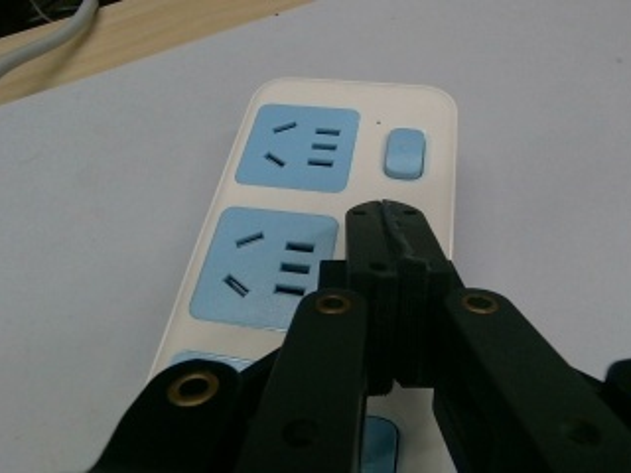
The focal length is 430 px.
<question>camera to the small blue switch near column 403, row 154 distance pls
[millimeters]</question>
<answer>125 mm</answer>
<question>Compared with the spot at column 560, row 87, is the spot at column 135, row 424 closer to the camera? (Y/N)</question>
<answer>Y</answer>
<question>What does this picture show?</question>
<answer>A black gripper is positioned over a white power strip with light blue socket panels on a pale surface.</answer>
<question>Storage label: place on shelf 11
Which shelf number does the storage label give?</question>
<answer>The label gives shelf 11.</answer>
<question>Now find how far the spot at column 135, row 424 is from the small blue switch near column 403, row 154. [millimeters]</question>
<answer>98 mm</answer>
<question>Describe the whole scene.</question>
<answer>A white power strip with light blue sockets and a blue switch lies on a pale grey surface. The black jaws of a gripper reach over it from the bottom of the view. At the top left there is a strip of light wood and part of a grey cable.</answer>
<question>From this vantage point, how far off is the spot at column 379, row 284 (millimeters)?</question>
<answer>75 mm</answer>
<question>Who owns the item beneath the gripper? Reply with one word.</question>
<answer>Unknown</answer>
